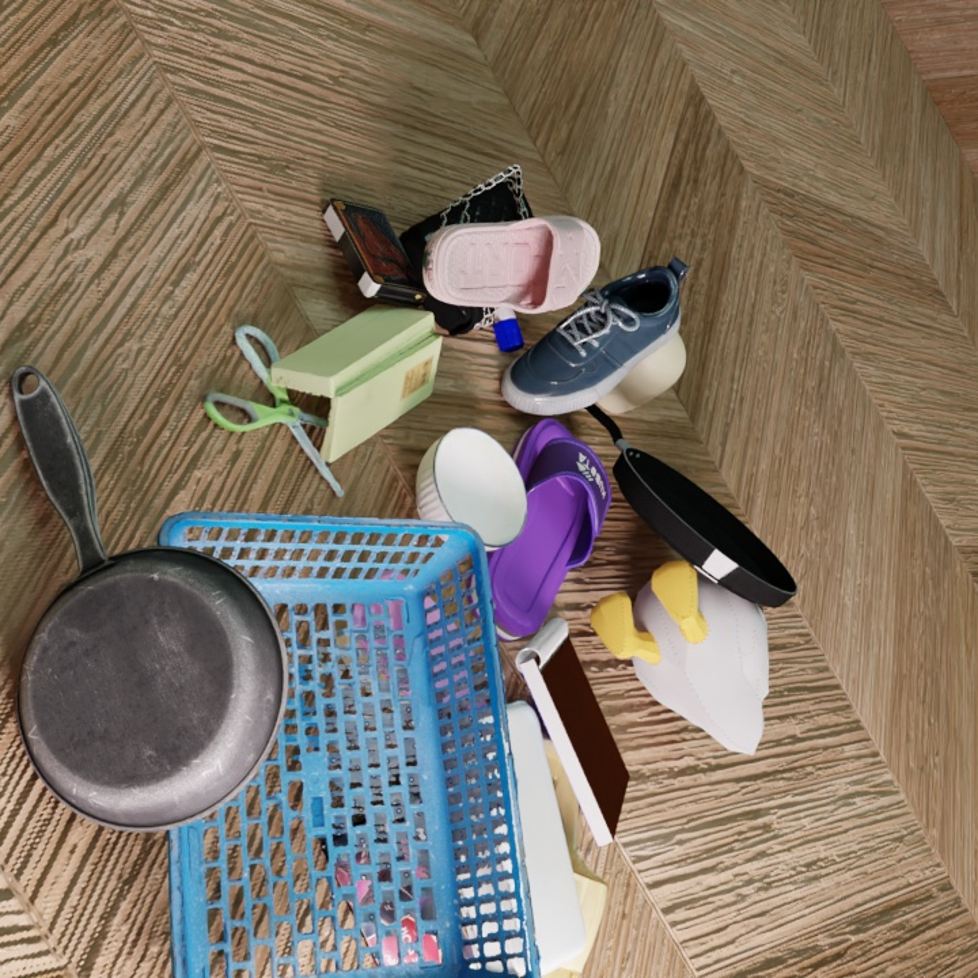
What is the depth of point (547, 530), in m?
1.187
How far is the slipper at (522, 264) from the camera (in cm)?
121.7
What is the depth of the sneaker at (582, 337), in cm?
130.6
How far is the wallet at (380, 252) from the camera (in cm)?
119.7
